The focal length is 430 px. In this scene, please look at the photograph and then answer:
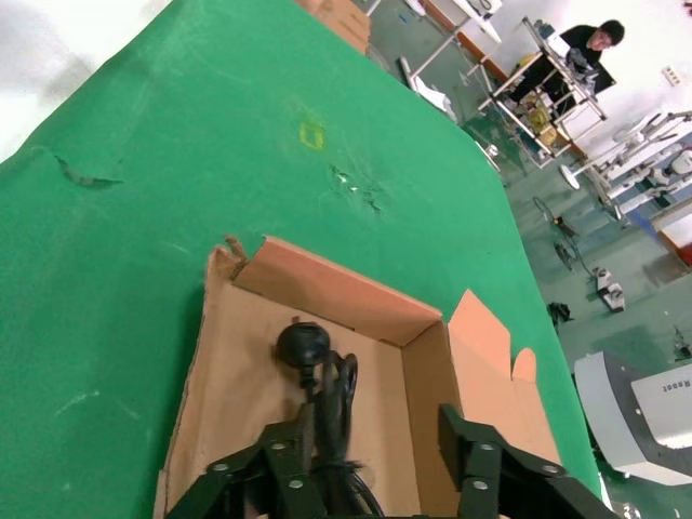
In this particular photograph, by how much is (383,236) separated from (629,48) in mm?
5286

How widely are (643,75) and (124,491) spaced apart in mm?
5805

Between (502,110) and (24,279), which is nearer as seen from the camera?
(24,279)

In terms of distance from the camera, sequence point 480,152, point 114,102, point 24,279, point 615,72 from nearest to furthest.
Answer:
1. point 24,279
2. point 114,102
3. point 480,152
4. point 615,72

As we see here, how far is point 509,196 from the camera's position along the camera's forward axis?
11.014 feet

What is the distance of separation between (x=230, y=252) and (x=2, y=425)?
142 millimetres

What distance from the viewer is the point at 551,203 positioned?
3.949m

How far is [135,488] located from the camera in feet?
0.695

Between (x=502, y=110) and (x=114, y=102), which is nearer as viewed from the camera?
(x=114, y=102)

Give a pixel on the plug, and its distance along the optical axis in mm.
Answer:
(304, 344), 284 mm

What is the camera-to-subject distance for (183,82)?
15.17 inches

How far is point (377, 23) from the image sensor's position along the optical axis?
3.506 metres

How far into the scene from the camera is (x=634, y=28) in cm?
421.5

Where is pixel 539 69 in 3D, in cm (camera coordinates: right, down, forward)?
(181.6, -183.2, 399.9)

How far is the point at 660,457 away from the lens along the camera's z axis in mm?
1844

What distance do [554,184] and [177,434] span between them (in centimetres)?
479.9

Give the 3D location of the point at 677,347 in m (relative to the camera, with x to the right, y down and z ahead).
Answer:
(3.176, 0.827, 4.040)

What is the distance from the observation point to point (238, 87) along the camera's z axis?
1.434 feet
